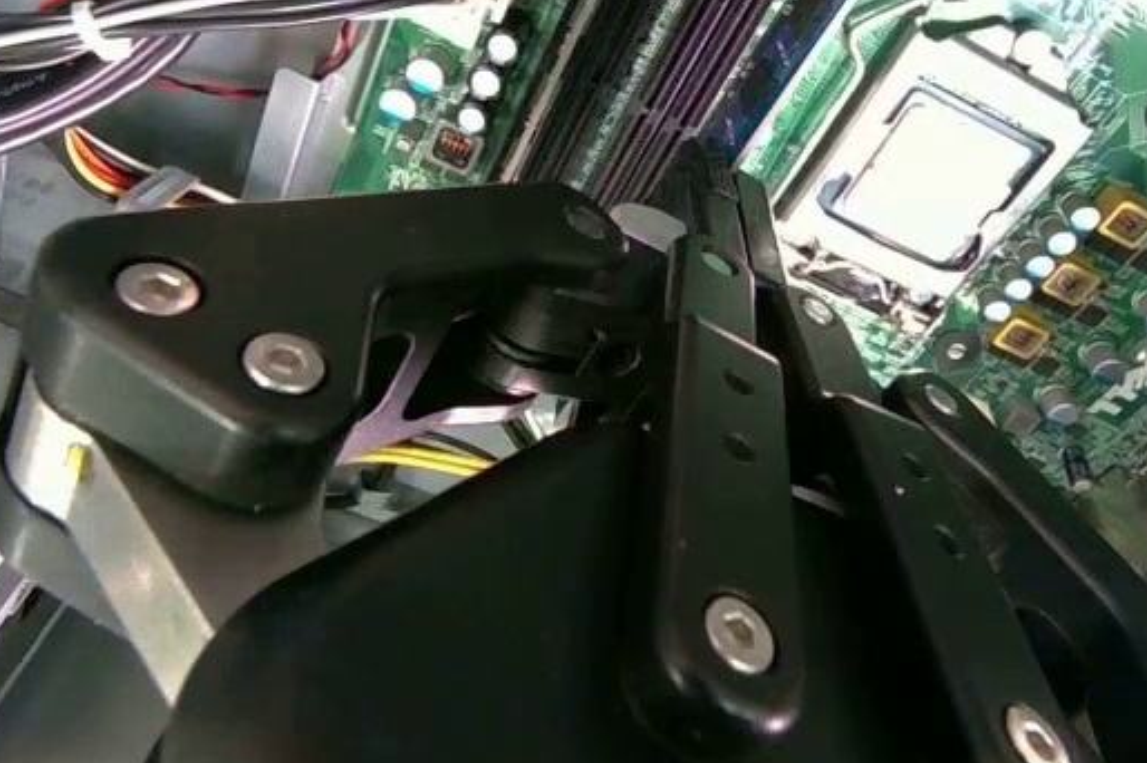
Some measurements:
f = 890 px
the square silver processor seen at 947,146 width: 56mm
